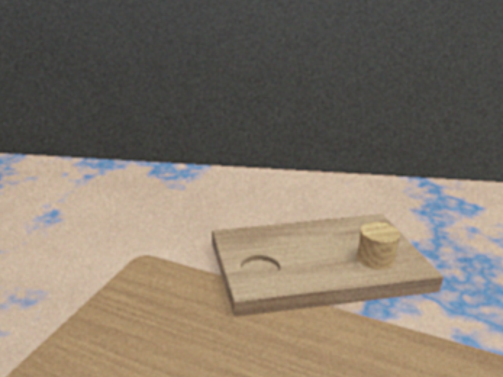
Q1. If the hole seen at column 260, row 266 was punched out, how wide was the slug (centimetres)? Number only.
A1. 2.1

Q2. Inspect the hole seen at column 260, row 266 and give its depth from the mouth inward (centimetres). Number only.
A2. 0.4

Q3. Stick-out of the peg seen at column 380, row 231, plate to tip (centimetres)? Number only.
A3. 1.7

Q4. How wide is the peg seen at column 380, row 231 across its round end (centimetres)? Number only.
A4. 1.9

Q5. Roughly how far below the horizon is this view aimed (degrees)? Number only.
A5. 27

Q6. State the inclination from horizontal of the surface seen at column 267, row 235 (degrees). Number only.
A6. 0

